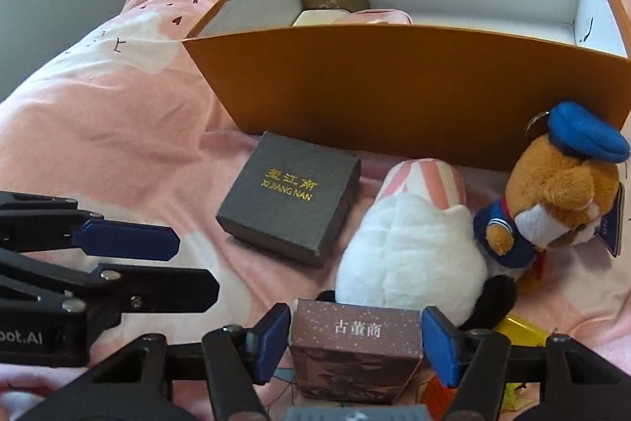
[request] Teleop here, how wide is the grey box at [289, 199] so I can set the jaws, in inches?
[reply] approx. 3.1 inches
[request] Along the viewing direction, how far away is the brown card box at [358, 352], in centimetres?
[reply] approx. 13.3 centimetres
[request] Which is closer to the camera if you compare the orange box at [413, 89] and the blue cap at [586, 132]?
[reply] the blue cap
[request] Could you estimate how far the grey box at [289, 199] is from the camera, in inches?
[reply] approx. 9.1 inches
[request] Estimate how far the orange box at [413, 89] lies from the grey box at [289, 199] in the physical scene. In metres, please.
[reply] approx. 0.102 metres
